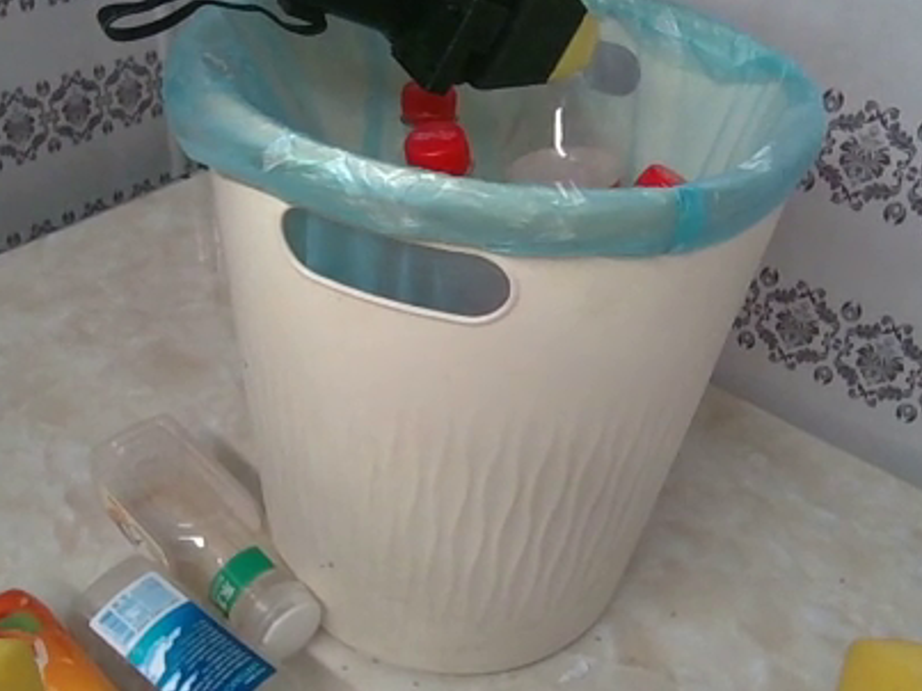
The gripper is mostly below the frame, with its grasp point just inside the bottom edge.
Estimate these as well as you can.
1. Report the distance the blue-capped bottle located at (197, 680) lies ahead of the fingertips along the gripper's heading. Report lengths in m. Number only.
0.232
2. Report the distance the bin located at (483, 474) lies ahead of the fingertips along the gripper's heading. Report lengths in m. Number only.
0.243
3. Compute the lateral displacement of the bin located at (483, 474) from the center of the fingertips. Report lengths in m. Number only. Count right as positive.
0.020
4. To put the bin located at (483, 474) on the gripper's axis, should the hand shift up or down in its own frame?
down
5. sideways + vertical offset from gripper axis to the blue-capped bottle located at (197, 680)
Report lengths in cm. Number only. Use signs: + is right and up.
-10.8, -24.2
